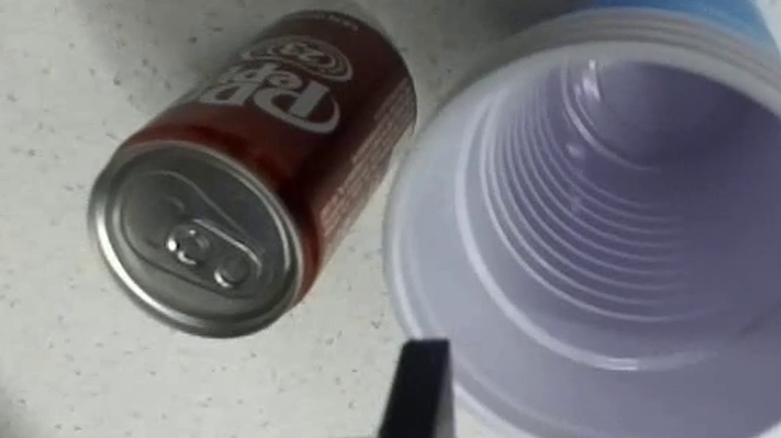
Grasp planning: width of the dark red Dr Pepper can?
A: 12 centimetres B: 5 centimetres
B: 5 centimetres
